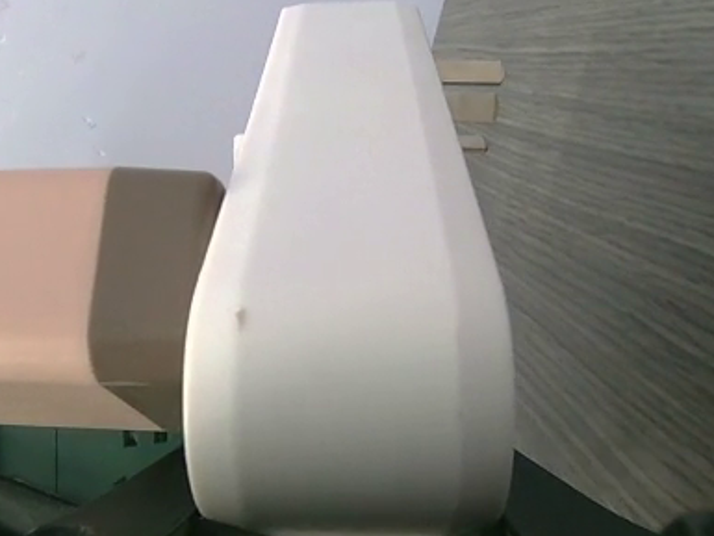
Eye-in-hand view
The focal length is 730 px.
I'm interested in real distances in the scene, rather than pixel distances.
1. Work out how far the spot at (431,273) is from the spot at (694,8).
Around 120 millimeters, point to point.
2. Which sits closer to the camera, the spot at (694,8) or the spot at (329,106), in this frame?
Looks like the spot at (329,106).
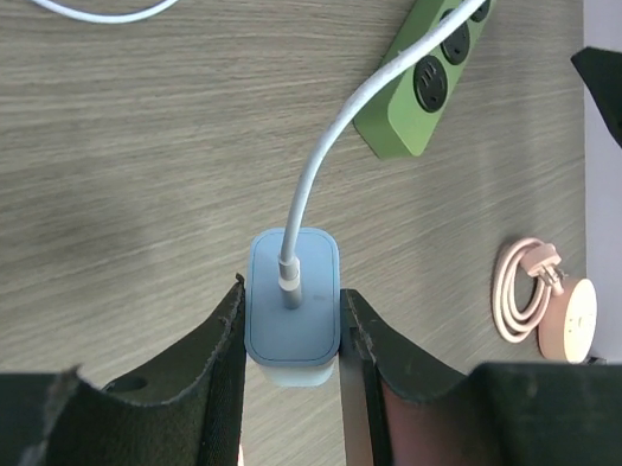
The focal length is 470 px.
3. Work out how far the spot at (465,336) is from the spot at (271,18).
Around 307 millimeters, point to point.
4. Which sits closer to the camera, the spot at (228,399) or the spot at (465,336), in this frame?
Looks like the spot at (228,399).
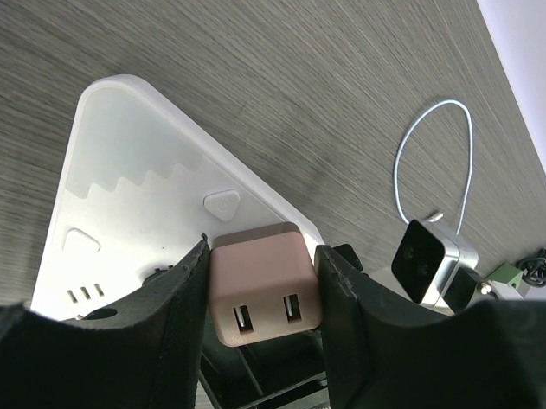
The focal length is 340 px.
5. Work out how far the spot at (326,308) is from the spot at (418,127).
Around 267 millimeters, point to point.
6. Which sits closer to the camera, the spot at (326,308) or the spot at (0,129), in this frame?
Looks like the spot at (326,308).
